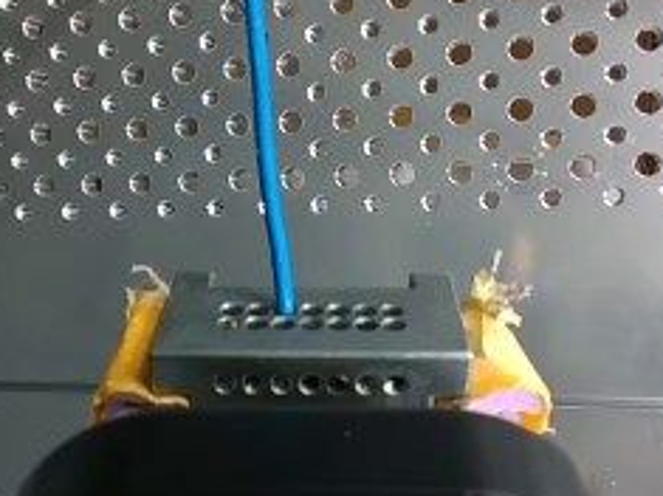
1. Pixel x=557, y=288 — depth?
Looks like 290 mm.
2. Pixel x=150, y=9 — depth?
Looks like 311 mm.
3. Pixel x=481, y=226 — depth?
Looks like 294 mm.
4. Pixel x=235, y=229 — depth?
Looks like 313 mm.
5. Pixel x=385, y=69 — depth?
Looks like 297 mm.
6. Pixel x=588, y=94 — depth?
Looks like 284 mm.
